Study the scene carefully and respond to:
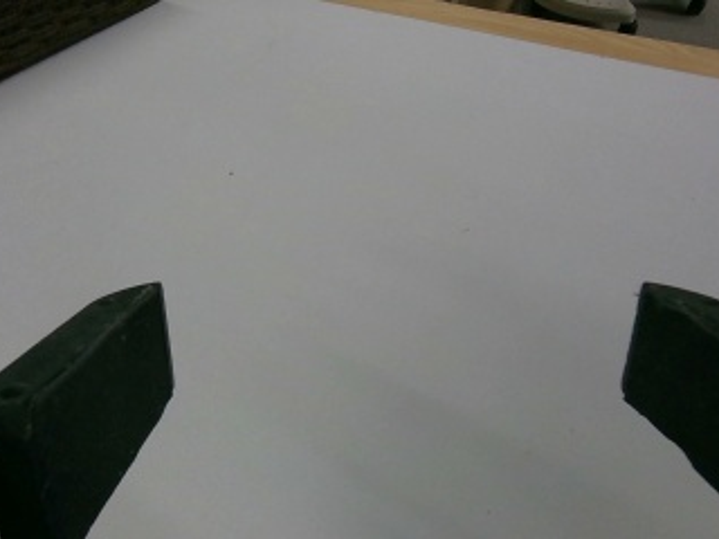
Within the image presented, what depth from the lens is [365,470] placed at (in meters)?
0.18

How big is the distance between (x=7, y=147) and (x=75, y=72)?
0.341 feet

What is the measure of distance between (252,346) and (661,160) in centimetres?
25.3

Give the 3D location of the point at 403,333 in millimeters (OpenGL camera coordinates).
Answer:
(19, -28, -215)

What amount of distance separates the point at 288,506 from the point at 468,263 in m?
0.14

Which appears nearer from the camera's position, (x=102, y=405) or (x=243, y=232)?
(x=102, y=405)

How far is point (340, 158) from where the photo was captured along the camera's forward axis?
0.30 metres

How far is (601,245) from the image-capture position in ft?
0.80

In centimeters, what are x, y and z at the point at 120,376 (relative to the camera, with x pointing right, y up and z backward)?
(-3.7, -1.6, -7.4)

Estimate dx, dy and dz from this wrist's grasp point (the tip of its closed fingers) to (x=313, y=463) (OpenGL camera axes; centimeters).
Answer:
(-2.4, -6.5, -6.6)

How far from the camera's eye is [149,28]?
447 mm

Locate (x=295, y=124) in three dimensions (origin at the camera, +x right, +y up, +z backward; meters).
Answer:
(-0.043, 0.098, -0.328)

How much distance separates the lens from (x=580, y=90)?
13.30 inches

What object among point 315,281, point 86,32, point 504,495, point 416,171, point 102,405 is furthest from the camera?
point 86,32

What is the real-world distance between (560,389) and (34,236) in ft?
0.91

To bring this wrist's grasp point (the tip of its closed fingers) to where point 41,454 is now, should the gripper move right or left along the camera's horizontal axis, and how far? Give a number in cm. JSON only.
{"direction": "left", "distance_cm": 4.6}

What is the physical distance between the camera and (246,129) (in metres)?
0.33

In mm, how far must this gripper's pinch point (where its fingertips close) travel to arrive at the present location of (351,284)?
123

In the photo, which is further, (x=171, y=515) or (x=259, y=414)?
(x=259, y=414)

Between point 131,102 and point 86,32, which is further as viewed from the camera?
point 86,32

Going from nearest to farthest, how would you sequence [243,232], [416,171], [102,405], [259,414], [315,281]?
[102,405]
[259,414]
[315,281]
[243,232]
[416,171]

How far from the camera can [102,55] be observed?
0.42 meters

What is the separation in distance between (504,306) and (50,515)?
19.2 cm

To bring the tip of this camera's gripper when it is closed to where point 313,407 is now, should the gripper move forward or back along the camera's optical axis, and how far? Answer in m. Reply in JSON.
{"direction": "forward", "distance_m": 0.081}

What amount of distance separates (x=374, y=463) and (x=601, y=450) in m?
0.08

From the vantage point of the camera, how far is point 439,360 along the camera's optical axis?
0.673 ft

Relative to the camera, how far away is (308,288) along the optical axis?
0.23m
